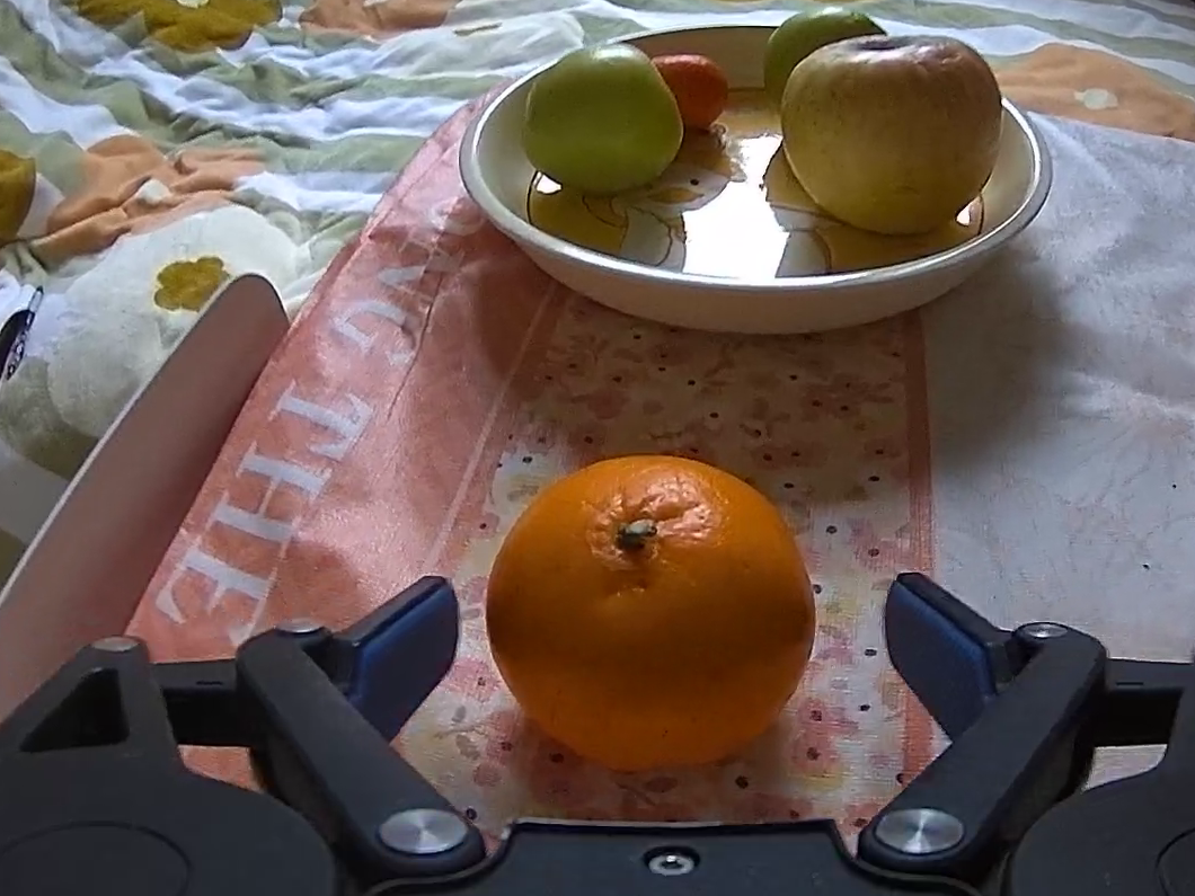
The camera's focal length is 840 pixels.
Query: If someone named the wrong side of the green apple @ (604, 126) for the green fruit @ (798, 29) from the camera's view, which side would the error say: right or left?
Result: left
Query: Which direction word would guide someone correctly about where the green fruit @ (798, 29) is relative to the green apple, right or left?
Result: right
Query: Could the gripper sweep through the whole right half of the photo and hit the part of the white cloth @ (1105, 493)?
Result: yes
